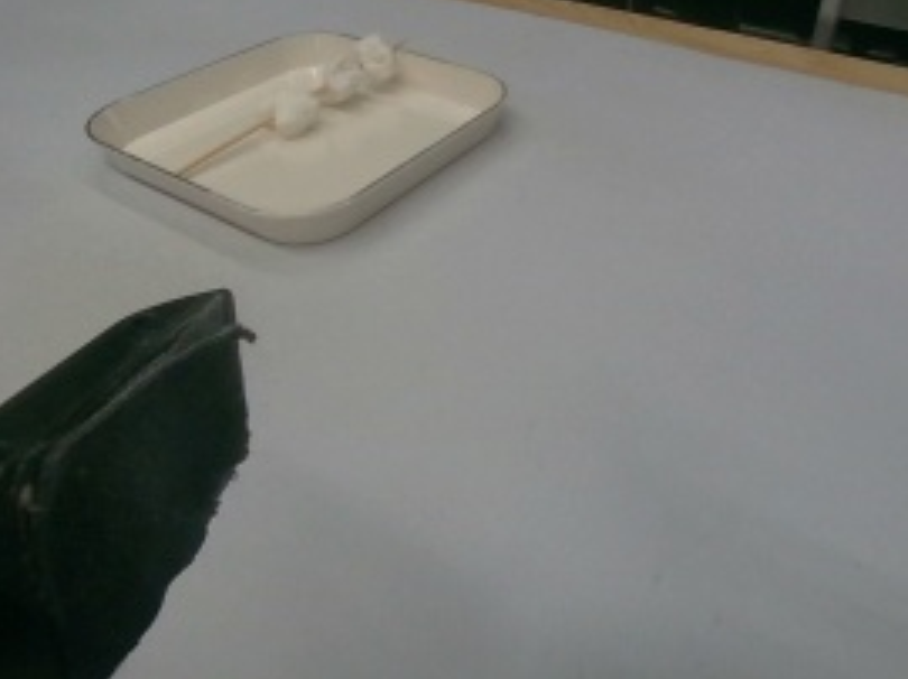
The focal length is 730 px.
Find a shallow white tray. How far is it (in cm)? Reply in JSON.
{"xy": [300, 186], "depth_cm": 31.1}
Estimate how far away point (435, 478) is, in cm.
19.9
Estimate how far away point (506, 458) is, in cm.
20.5
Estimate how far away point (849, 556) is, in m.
0.182
